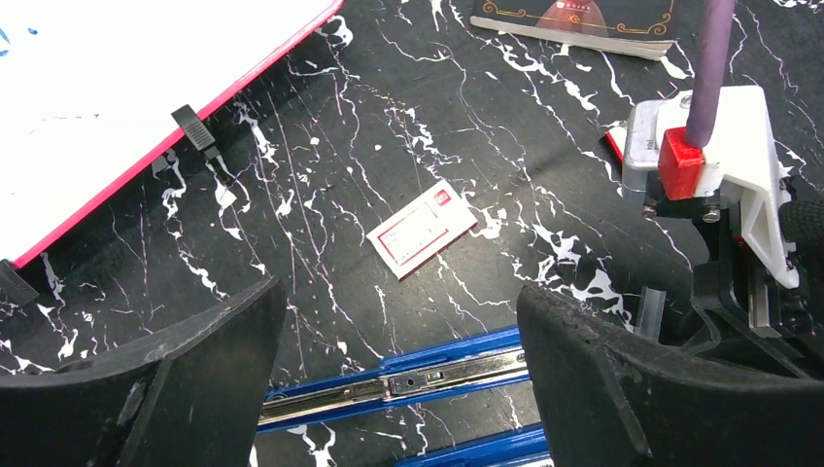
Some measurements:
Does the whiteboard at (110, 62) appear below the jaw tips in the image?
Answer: No.
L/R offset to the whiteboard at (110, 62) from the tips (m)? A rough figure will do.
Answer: To line the gripper up with the whiteboard at (110, 62), it needs to move 0.18 m left.
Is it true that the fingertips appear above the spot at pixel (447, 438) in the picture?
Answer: Yes.
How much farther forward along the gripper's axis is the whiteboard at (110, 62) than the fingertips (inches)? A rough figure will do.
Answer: The forward offset of the whiteboard at (110, 62) from the gripper's fingertips along the gripper's pointing direction is 6 in.
